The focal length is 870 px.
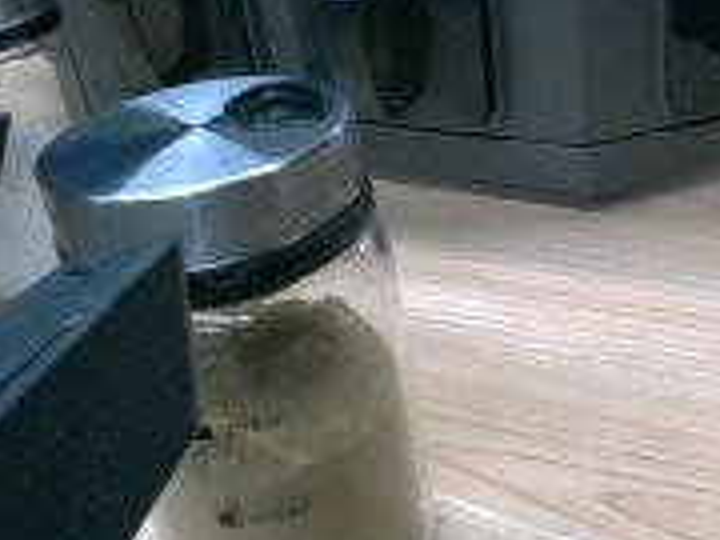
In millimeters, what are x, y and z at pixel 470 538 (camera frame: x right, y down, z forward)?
(23, 55, 183)

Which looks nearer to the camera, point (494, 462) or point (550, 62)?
point (494, 462)

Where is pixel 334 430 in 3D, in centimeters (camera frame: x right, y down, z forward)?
(-0.3, 2.6, 14.6)

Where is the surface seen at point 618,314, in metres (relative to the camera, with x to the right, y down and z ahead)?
(0.073, 0.013, 0.239)

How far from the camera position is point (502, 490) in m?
0.192

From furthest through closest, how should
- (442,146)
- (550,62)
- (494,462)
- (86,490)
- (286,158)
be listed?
(442,146), (550,62), (494,462), (286,158), (86,490)

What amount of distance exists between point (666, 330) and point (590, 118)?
7.7cm

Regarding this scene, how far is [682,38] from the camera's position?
25.8 cm

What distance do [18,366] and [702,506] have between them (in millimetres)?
148

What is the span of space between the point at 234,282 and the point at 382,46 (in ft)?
0.527

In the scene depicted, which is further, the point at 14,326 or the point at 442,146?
the point at 442,146

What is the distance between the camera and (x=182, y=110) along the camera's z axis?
0.484 feet

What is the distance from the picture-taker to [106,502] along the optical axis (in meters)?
0.081

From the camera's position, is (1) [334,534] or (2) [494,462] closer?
(1) [334,534]

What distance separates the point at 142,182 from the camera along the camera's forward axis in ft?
0.422

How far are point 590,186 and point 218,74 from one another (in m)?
0.148

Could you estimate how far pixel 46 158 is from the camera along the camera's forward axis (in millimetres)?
140

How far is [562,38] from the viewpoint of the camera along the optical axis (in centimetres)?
25.7

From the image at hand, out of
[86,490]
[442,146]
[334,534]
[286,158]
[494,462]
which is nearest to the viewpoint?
[86,490]

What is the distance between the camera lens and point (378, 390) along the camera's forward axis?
15.1 centimetres

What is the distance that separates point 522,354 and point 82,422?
168mm

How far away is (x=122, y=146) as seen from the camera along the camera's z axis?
139 mm

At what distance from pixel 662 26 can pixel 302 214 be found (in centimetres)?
17.5
